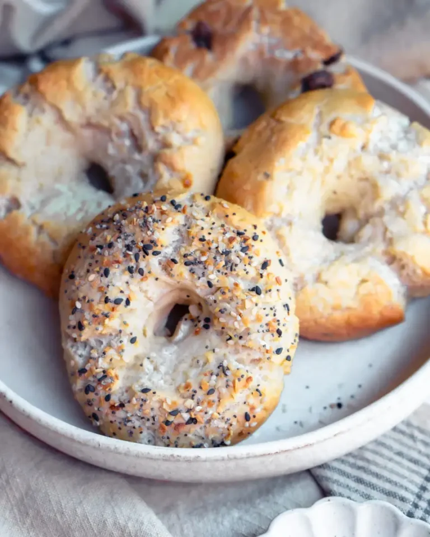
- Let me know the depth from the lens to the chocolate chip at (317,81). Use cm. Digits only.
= 40.5
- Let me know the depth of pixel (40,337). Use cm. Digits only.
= 38.5
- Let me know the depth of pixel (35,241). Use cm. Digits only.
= 38.4
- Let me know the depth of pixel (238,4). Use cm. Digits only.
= 43.1
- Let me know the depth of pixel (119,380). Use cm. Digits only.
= 35.0
